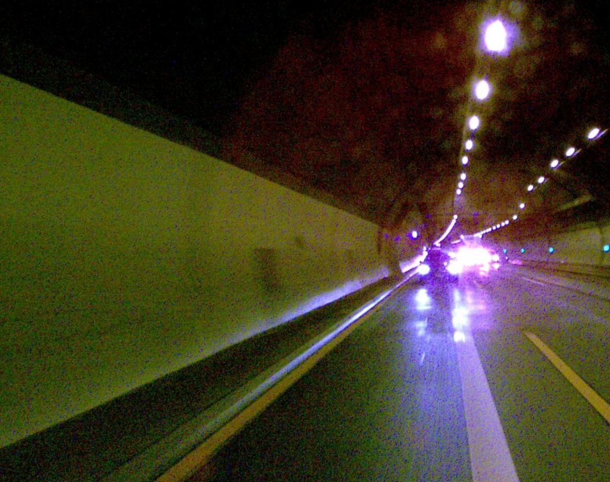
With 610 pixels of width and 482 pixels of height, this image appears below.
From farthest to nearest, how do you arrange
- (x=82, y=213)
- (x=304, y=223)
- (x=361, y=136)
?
(x=361, y=136), (x=304, y=223), (x=82, y=213)

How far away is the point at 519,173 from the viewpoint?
38.5 metres

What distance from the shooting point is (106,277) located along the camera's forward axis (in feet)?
21.7

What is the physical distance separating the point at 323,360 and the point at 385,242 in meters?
24.4

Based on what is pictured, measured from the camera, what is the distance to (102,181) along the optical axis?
6.54 metres

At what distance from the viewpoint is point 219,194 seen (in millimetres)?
9256

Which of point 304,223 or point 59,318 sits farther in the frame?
point 304,223

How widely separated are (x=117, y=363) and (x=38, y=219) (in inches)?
67.4

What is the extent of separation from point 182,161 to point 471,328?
6513 millimetres

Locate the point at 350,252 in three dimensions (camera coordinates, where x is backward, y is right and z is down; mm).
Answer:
(-20734, 1917, 435)

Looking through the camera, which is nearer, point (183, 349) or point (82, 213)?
point (82, 213)

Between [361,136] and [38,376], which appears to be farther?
[361,136]

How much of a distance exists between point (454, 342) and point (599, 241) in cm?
3490

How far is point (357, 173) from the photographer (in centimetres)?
1793

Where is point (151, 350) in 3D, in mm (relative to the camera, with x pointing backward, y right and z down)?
(-7008, -1713, 1316)

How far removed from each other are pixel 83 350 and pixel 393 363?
389 centimetres

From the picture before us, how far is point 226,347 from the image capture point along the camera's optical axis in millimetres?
8815

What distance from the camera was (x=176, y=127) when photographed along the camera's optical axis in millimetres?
7602

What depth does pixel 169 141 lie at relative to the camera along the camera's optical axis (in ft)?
24.7

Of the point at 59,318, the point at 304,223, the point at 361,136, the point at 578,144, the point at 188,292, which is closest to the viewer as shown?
the point at 59,318

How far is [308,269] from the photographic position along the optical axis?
1468 cm

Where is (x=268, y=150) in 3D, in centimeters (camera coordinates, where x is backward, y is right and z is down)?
(-1057, -55, -172)

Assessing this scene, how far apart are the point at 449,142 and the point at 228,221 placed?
1904cm
